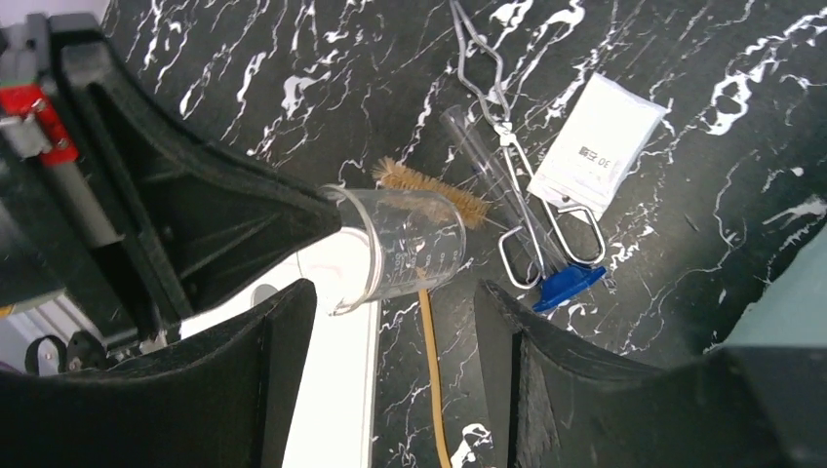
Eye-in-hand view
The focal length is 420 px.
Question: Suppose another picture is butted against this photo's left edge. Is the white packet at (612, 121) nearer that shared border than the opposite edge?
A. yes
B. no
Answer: B. no

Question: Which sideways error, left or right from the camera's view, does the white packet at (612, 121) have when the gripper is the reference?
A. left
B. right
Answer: B. right

